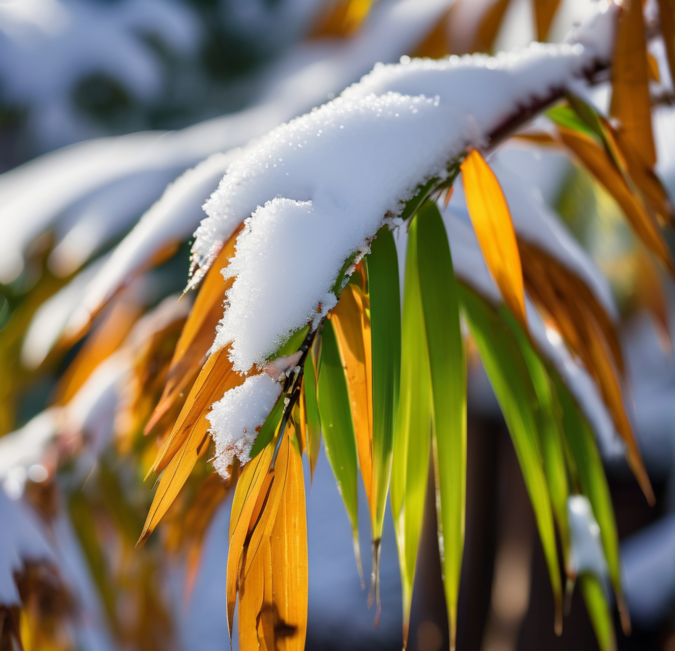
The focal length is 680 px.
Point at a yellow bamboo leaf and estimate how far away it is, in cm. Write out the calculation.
Location: (357, 372)
Endpoints: (349, 285), (371, 508)
Size in the image = sqrt((371 - 349)**2 + (508 - 285)**2) = 224 px
Physical size ~ 5.5 cm
Distance = focal length * physical size / size in the image = 680 * 5.5 / 224 = 16.7 cm
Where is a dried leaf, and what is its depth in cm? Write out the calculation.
Location: (195, 332)
Endpoints: (147, 432), (242, 225)
Size in the image = sqrt((242 - 147)**2 + (432 - 225)**2) = 228 px
Physical size ~ 6.1 cm
Distance = focal length * physical size / size in the image = 680 * 6.1 / 228 = 18.2 cm
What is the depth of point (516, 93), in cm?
19.9
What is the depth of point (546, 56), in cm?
21.3
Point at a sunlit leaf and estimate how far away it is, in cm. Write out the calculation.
Location: (383, 377)
Endpoints: (378, 610), (386, 226)
Size in the image = sqrt((386 - 378)**2 + (610 - 226)**2) = 384 px
Physical size ~ 8.9 cm
Distance = focal length * physical size / size in the image = 680 * 8.9 / 384 = 15.8 cm
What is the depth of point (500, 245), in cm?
17.6
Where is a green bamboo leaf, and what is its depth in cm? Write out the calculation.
Location: (446, 397)
Endpoints: (429, 201), (453, 647)
Size in the image = sqrt((453 - 429)**2 + (647 - 201)**2) = 447 px
Physical size ~ 11.8 cm
Distance = focal length * physical size / size in the image = 680 * 11.8 / 447 = 18.0 cm
